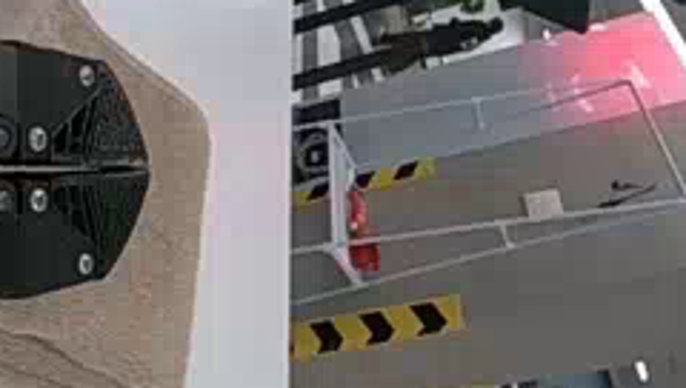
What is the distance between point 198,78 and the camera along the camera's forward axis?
510mm

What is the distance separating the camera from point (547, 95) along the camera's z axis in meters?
2.492

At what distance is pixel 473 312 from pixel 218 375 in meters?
1.809

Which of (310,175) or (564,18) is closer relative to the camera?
(564,18)

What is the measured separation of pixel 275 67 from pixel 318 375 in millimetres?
1995

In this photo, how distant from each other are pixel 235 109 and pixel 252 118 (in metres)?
0.037

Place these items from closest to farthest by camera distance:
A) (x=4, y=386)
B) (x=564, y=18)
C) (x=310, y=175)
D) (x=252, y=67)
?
(x=4, y=386) → (x=252, y=67) → (x=564, y=18) → (x=310, y=175)

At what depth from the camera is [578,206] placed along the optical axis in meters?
2.214

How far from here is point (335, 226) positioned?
2.067 meters

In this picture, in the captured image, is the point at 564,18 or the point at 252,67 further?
the point at 564,18

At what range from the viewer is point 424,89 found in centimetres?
273.2

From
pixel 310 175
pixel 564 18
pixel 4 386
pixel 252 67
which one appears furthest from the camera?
pixel 310 175

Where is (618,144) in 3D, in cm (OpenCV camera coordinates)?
(103.2, -18.8, 228.9)

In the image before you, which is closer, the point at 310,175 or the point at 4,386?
the point at 4,386

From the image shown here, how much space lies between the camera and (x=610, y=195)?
2.199 metres

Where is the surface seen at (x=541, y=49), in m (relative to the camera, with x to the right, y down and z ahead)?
(0.878, -0.639, 2.695)

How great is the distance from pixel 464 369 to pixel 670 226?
38.28 inches

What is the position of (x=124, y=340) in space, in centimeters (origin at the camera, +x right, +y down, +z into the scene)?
(-9.1, 6.1, 26.4)

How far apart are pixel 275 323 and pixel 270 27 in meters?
0.347

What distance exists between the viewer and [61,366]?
24.1 cm

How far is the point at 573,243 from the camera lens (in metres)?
2.128

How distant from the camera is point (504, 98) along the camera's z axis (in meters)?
2.528

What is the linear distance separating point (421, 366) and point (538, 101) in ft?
3.830
